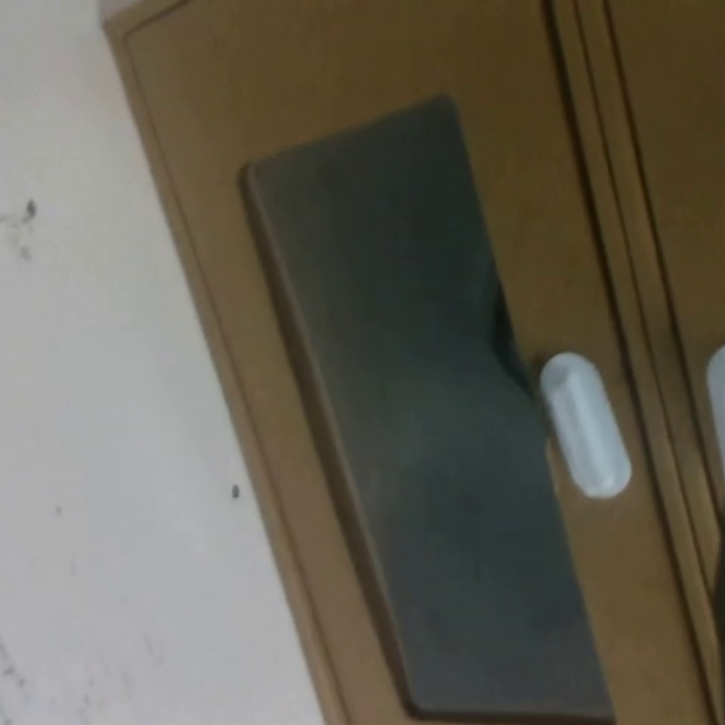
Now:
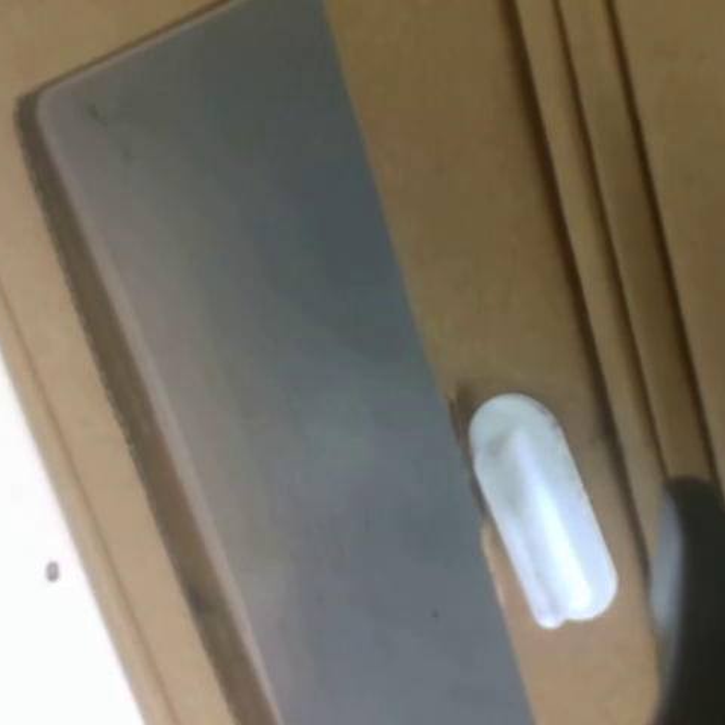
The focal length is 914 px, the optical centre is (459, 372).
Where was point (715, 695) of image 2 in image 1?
on the gripper
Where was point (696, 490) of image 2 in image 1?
on the gripper
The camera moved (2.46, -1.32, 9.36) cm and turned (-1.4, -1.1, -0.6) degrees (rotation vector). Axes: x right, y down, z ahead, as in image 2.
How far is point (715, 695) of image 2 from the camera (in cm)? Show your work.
Match in image 1: it moves with the camera, so can't triangulate
Depth ~ 6.8 cm
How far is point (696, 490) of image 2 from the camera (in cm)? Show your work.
Match in image 1: it moves with the camera, so can't triangulate
Depth ~ 11.1 cm
